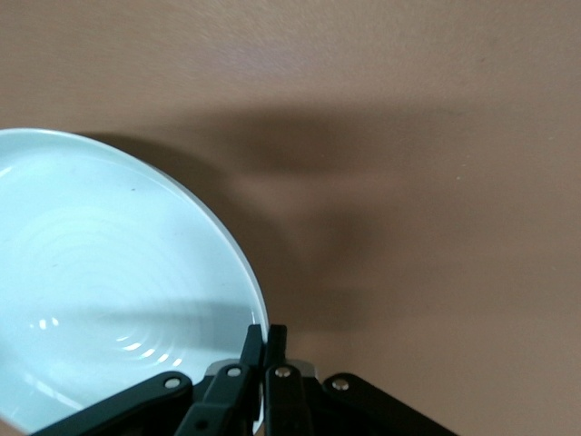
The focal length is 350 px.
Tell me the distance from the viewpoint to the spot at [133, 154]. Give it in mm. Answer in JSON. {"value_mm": 161}
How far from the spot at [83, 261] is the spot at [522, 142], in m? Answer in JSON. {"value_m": 0.217}
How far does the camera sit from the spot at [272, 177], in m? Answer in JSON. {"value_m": 0.165}
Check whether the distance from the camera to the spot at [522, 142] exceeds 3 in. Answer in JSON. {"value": true}
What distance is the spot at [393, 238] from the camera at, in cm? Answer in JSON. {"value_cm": 17.7}
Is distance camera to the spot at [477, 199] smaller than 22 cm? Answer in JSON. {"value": true}
